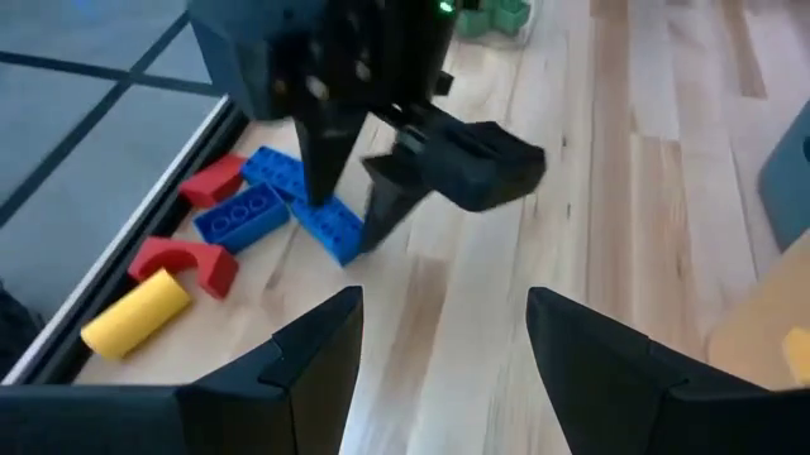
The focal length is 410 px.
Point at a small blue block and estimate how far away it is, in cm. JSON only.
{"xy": [251, 214], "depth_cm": 32.1}
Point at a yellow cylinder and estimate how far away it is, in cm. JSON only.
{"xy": [114, 334], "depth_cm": 26.1}
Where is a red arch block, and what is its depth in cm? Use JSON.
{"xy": [172, 254], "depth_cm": 29.4}
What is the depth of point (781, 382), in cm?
19.6
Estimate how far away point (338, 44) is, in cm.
14.3
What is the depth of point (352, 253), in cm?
30.5
